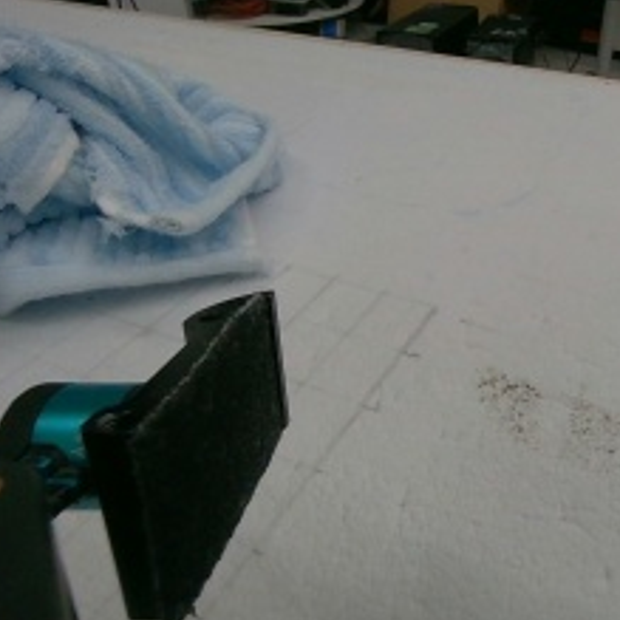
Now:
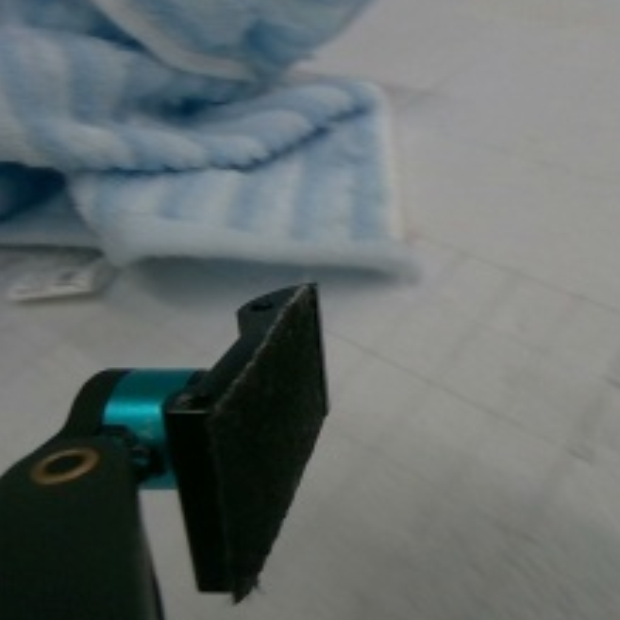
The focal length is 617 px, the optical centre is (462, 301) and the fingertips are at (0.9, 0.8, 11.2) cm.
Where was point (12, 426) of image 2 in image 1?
out of view
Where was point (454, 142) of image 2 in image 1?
[295, 182]
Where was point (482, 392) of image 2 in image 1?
[292, 367]
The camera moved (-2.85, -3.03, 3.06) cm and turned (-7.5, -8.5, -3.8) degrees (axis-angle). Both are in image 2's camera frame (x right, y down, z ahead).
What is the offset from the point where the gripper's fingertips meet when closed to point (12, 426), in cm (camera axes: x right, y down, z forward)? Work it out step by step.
Match in image 1: out of view, so can't triangulate
Depth by eye ≈ 15.1 cm
Right of the camera = (x - centre x) · depth / focal length = (12 - 462) · 15.1 / 617 = -11.0 cm
Down from the camera = (y - centre y) · depth / focal length = (426 - 301) · 15.1 / 617 = 3.1 cm
Offset = (right, down, depth) - fingertips = (-11.0, 3.1, 15.1) - (0.9, 0.8, 11.2) = (-11.9, 2.3, 3.9) cm
Would closing now pinch that exact spot? no
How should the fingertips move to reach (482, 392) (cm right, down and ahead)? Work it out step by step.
Match in image 1: (292, 367)
Lens distortion: small
With the camera's turn undone = (292, 367) rotated by (7.5, 8.5, 3.8) degrees = (387, 277)
Disparity in y = 277 - 392 = -115 px
Pixels from centre = 277 - 301 = -24 px
Depth = (focal length · move down - pixels from centre · move ahead) / disparity = (617 · (-3.03) - (-24) · 3.06) / (-115) = (-1869.51 - (-73.44)) / (-115) = -1796.07 / (-115) = 15.6 cm
Right of the camera = (x - centre x) · depth / focal length = (482 - 462) · 15.6 / 617 = 0.5 cm
Down from the camera = (y - centre y) · depth / focal length = (392 - 301) · 15.6 / 617 = 2.3 cm
Offset = (right, down, depth) - fingertips = (0.5, 2.3, 15.6) - (0.9, 0.8, 11.2) = (-0.4, 1.5, 4.4) cm
Would closing now pinch that exact spot? no
